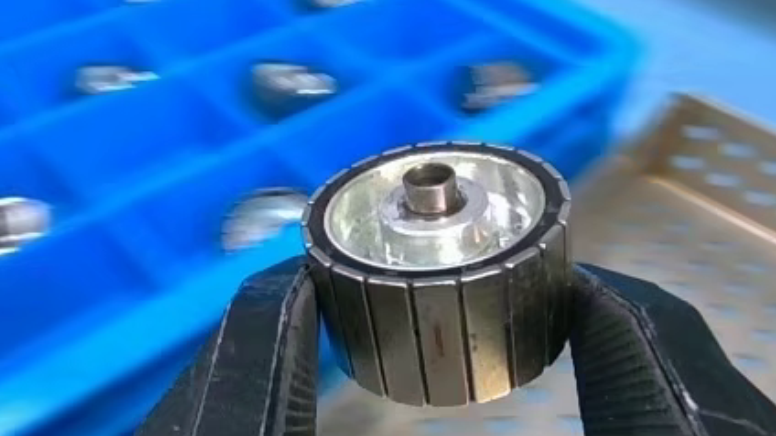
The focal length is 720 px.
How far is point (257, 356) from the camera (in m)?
0.071
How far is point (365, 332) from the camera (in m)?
0.090
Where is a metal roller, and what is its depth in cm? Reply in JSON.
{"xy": [436, 270], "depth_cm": 8.5}
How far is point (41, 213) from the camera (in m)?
0.220
